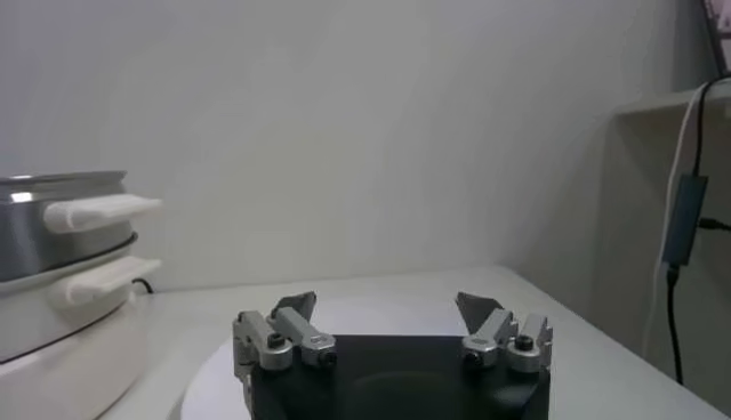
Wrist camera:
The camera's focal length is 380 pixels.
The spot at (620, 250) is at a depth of 71.9 cm.
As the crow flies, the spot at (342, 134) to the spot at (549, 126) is 37.4 cm.
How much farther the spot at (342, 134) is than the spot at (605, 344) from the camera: 23.5 cm.
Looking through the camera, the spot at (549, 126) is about 67.1 cm away.
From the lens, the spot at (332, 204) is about 66.3 cm away.
